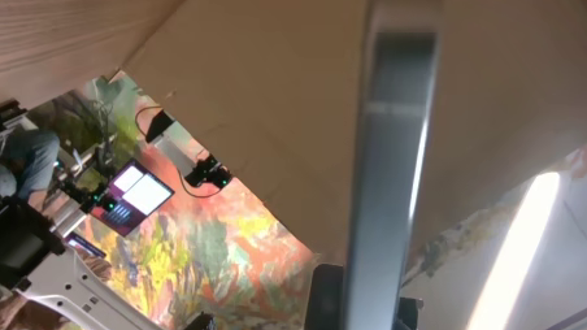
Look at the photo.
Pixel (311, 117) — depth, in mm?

about 914 mm

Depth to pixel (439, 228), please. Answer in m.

about 0.985 m

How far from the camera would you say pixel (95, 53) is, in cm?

about 66.2 cm

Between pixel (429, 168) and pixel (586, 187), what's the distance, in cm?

about 159.5 cm

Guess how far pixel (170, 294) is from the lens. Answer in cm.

about 291.4 cm

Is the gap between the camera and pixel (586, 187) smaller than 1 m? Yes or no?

no

